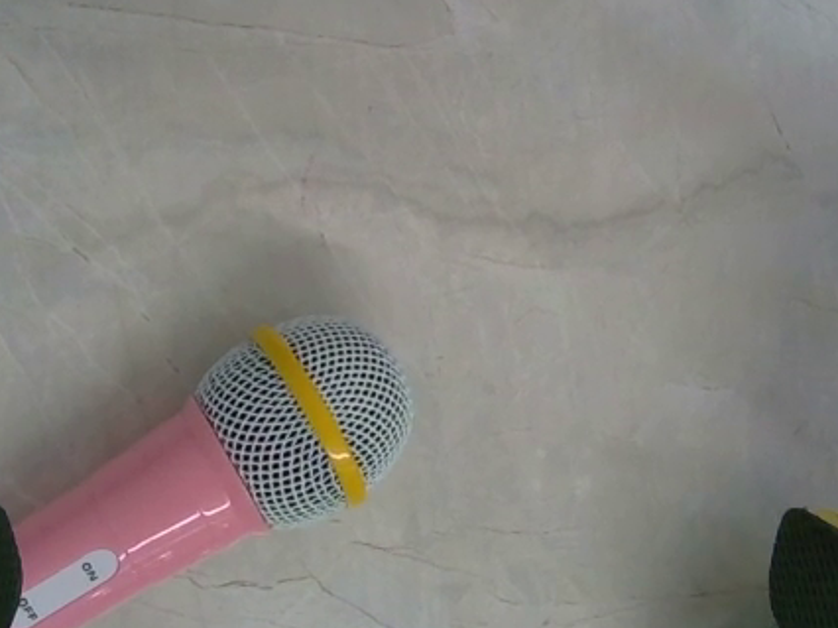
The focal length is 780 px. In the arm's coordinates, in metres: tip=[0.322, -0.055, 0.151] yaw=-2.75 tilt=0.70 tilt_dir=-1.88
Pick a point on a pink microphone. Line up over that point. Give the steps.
Pink microphone: at (264, 451)
Where the gripper would land: (189, 432)
Error right in the image ~ 0.014 m
Error up in the image ~ -0.003 m
Image right, in the arm's axes = (cos(yaw), sin(yaw)) = (cos(-2.75), sin(-2.75)) = (-0.924, -0.382)
Image up, in the arm's axes = (-sin(yaw), cos(yaw)) = (0.382, -0.924)
Move = error right * image right + error up * image up = 0.014 * (-0.924, -0.382) + (-0.003) * (0.382, -0.924) = (-0.014, -0.003) m
Goal = tip + move = (0.322, -0.055) + (-0.014, -0.003) = (0.308, -0.058) m
Distance to move = sqrt((-0.014)**2 + (-0.003)**2) = 0.014 m
Lined up before the move (within 0.02 m)? 0.014 < 0.02, so yes
